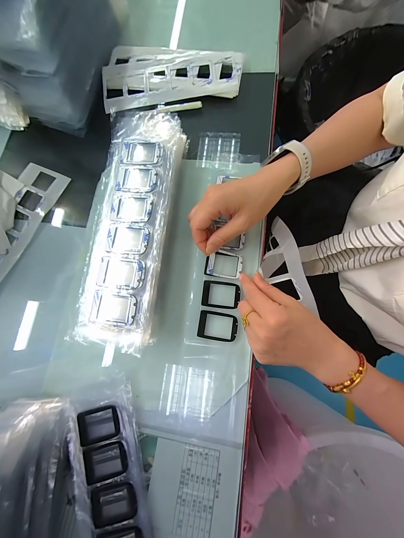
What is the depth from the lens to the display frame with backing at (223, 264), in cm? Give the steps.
Edges: (205, 264), (242, 264)
True size across the view ≈ 5.1 cm
Size in the image = 242 − 205 = 37 px
Focal length ≈ 200 px
Distance from the camera = focal length × true size ÷ size in the image = 200 × 5.1 ÷ 37 = 27.6 cm
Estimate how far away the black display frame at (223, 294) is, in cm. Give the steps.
Edges: (202, 294), (240, 294)
True size across the view ≈ 5.3 cm
Size in the image = 240 − 202 = 38 px
Distance from the camera = focal length × true size ÷ size in the image = 200 × 5.3 ÷ 38 = 27.9 cm
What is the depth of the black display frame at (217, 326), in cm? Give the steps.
Edges: (198, 323), (237, 330)
True size across the view ≈ 5.3 cm
Size in the image = √((237 − 198)² + (330 − 323)²) = 40 px
Distance from the camera = focal length × true size ÷ size in the image = 200 × 5.3 ÷ 40 = 26.5 cm
